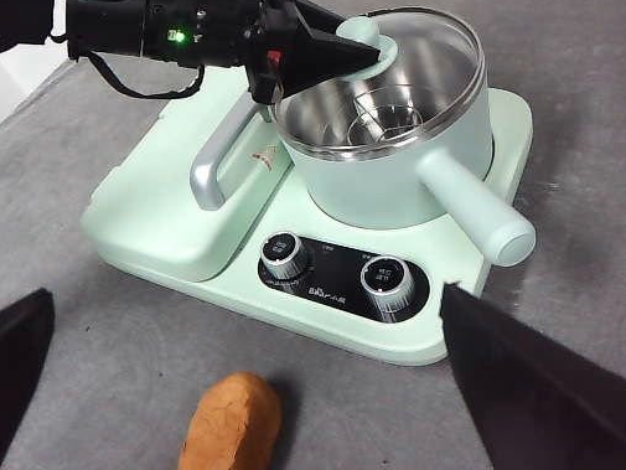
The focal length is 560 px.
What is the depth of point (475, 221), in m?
0.32
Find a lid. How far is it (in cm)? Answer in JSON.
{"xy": [401, 103], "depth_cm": 44.5}
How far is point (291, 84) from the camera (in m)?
0.39
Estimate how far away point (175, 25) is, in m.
0.34
